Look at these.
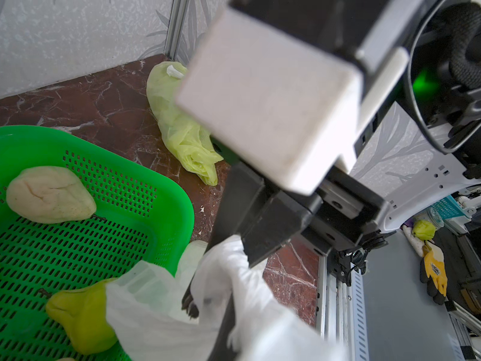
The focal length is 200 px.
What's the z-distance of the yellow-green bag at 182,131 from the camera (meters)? 0.420 m
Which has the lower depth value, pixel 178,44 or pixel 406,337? pixel 406,337
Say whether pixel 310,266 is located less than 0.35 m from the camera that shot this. no
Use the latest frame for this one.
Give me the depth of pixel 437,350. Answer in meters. 0.521 m
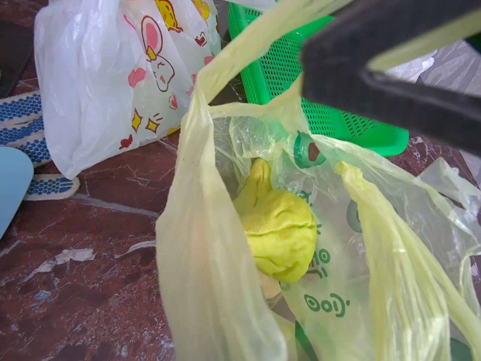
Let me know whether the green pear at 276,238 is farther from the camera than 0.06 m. yes
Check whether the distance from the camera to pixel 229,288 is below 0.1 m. yes
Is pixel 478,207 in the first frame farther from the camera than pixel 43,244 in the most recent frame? yes
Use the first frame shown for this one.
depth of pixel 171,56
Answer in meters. 0.744 m
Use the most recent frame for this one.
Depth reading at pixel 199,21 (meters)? 0.235 m
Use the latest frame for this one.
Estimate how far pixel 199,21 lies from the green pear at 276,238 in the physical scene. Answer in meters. 0.240 m
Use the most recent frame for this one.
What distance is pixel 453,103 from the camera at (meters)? 0.048 m
